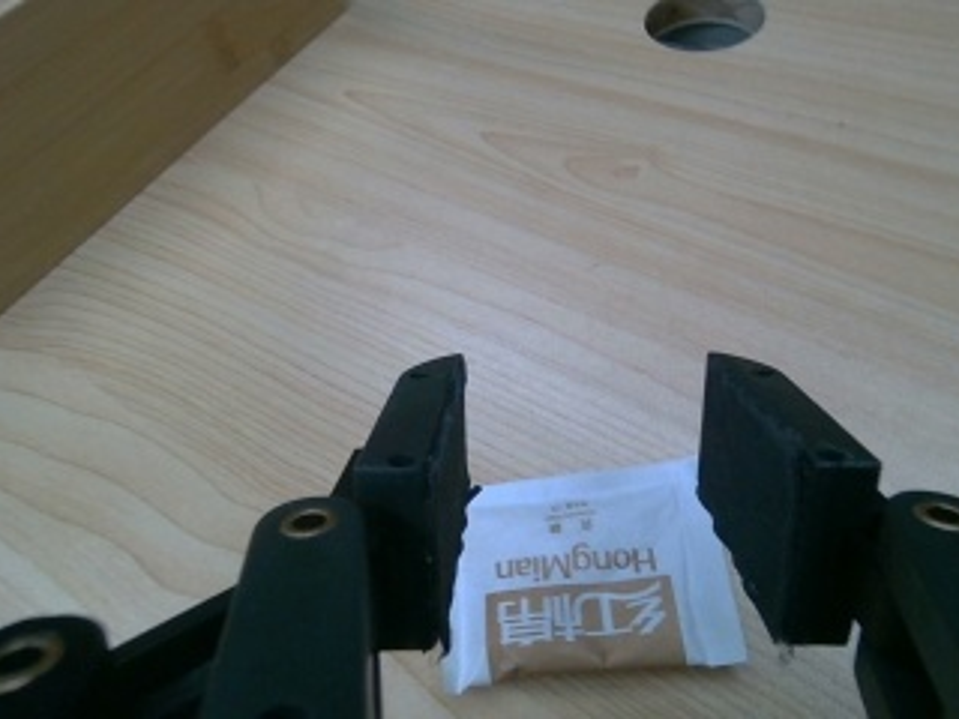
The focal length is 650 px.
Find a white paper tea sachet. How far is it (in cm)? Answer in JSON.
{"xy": [594, 591], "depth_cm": 15.0}
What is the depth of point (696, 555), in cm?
15.3
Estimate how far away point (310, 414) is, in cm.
19.8
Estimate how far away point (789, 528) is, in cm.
7.4
